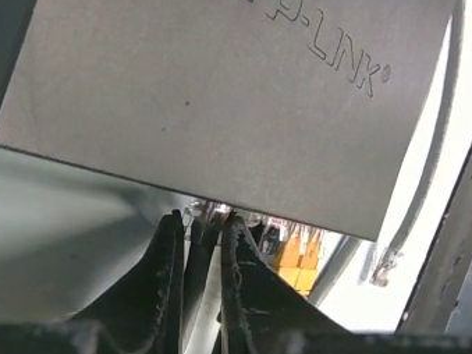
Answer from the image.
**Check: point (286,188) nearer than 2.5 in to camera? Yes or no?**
No

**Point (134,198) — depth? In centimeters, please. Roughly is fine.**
15 cm

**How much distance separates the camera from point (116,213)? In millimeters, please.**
142 mm

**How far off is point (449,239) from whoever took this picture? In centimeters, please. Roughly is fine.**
42 cm

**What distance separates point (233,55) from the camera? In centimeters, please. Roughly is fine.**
12 cm

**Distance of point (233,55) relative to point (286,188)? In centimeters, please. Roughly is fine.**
5 cm

